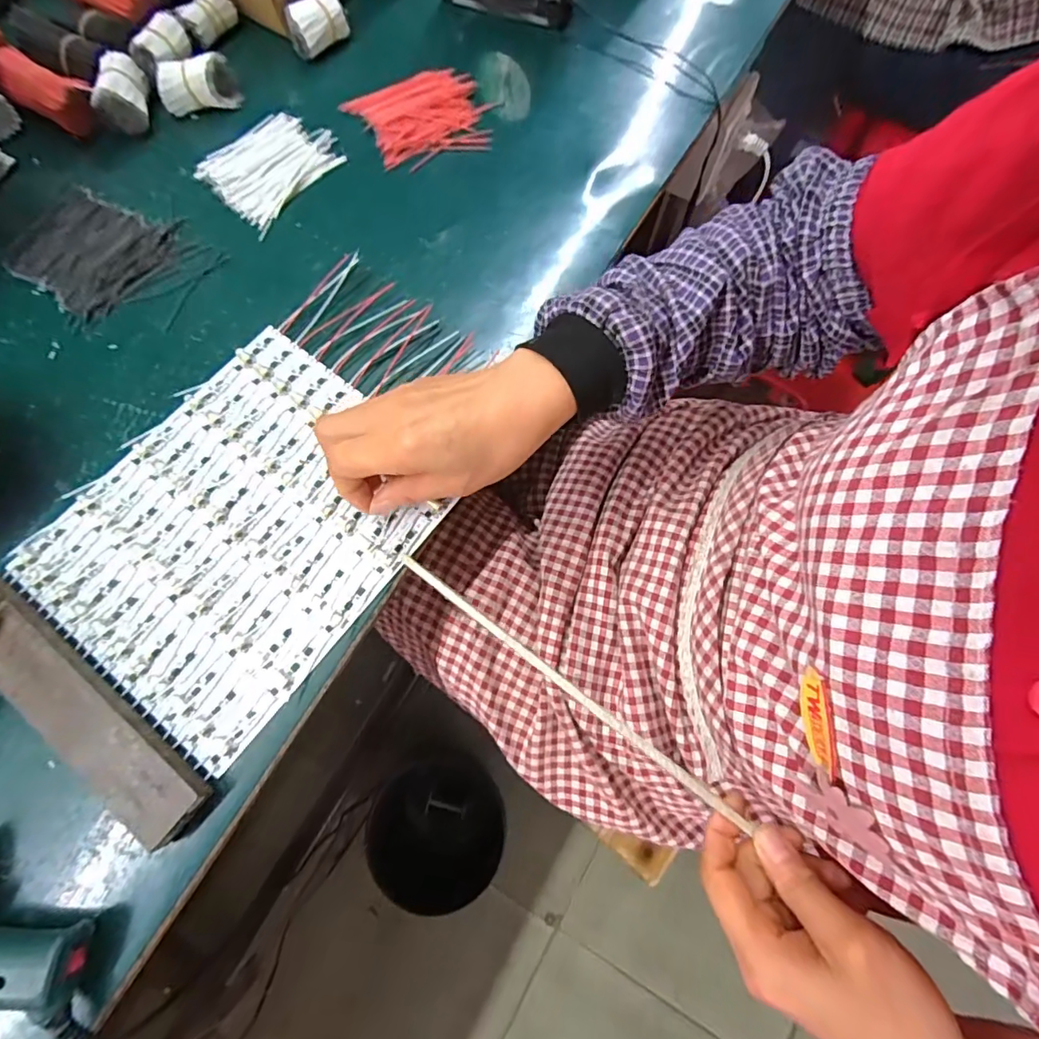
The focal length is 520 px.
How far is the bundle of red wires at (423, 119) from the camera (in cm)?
43.5
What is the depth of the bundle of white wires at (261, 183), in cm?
42.2
